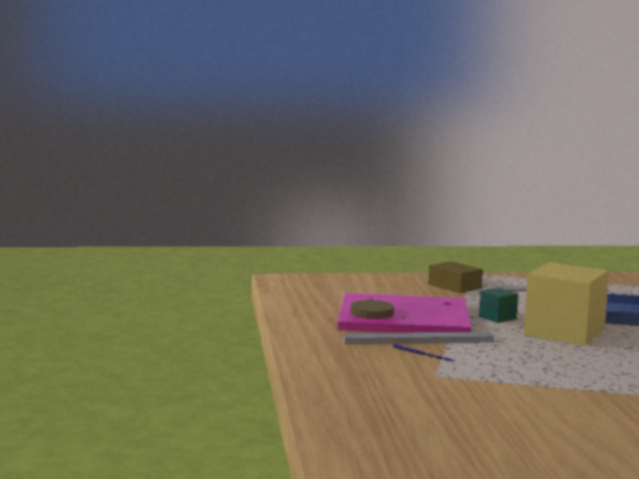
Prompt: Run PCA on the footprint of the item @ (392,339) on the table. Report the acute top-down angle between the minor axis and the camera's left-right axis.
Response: 84 deg.

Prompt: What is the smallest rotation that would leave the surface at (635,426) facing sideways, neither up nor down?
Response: 90 deg.

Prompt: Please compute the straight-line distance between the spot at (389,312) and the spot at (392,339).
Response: 54mm.

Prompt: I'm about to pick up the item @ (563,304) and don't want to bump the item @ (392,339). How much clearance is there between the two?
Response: 34mm.

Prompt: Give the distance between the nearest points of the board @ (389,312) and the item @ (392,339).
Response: 8mm.

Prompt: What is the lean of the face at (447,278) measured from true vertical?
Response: 1 deg.

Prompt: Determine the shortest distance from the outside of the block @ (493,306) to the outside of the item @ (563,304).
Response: 24mm.

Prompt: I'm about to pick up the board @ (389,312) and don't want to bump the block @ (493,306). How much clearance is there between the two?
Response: 11mm.

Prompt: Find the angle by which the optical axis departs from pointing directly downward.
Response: 78 deg.

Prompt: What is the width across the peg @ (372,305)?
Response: 41mm.

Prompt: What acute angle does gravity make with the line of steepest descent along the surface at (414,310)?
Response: 90 deg.

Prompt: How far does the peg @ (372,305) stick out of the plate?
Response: 8mm.

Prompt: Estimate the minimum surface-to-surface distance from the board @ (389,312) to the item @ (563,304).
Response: 49mm.

